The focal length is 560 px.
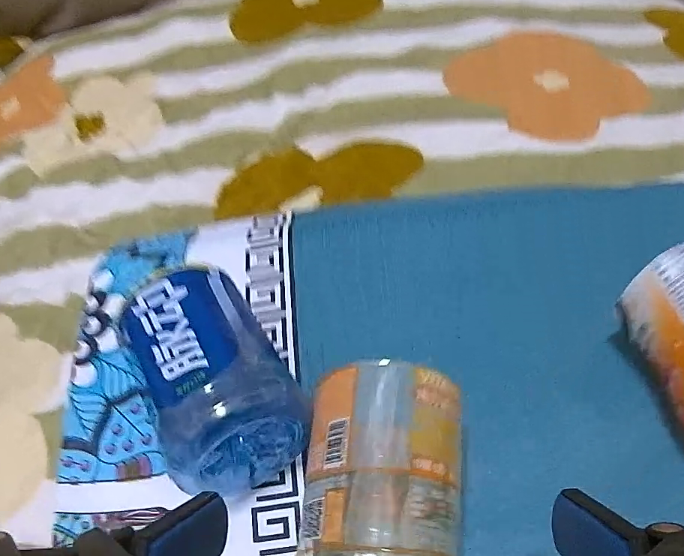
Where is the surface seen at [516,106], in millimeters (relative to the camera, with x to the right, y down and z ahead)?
(218, -228, 679)

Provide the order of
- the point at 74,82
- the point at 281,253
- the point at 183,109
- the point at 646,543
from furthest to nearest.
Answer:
the point at 74,82, the point at 183,109, the point at 281,253, the point at 646,543

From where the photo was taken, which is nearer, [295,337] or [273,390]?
[273,390]

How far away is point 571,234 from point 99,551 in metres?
0.287

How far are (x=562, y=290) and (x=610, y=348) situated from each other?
4.1cm

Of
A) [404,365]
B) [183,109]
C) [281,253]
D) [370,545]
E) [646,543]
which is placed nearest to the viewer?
[646,543]

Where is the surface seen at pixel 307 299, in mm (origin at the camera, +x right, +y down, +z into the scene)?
(-18, 11, 292)

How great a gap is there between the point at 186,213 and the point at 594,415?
51.7cm

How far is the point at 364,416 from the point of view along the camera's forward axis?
184mm

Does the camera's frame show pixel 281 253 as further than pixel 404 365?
Yes

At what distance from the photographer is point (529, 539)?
0.660ft

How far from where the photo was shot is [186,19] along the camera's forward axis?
92.1cm

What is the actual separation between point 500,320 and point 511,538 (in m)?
0.109

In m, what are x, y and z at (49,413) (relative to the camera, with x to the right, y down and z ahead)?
(-0.293, 0.121, 0.490)

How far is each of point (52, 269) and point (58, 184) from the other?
151mm

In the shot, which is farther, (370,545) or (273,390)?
(273,390)

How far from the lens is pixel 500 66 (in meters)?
0.735

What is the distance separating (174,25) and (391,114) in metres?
0.504

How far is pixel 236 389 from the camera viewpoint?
19.7cm

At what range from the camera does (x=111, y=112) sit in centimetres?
81.3

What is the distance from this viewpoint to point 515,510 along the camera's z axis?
21.0 cm

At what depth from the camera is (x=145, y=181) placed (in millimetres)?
681

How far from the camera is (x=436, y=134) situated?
2.146 ft
